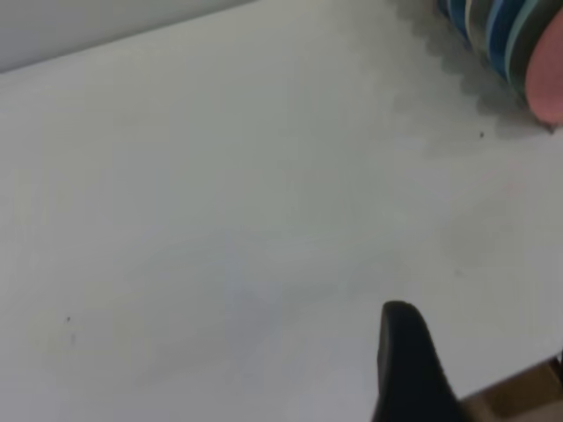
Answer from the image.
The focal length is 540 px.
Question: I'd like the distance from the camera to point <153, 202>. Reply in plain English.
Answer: Around 55.5 cm.

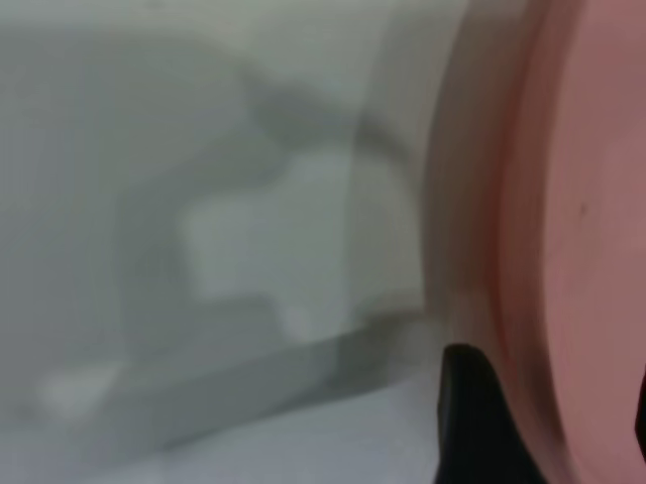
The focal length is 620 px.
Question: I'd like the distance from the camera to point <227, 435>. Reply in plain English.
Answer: Around 12.3 cm.

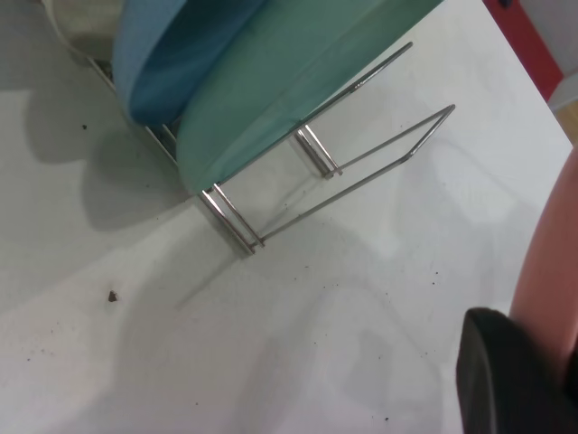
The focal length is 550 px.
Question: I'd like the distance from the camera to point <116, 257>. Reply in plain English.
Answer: Around 24.8 cm.

